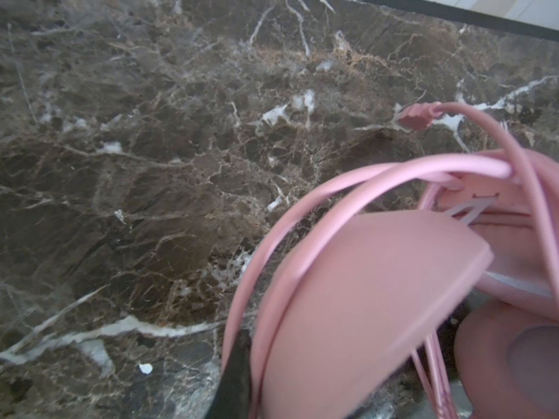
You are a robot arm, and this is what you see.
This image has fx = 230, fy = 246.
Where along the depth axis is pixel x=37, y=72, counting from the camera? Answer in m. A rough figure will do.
0.11
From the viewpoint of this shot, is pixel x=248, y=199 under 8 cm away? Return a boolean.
false
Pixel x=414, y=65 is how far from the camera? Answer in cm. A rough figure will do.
21
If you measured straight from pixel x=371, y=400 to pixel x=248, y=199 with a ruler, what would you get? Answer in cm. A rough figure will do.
14
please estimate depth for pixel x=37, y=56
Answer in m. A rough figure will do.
0.11
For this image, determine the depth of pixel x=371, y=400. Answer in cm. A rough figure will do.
15
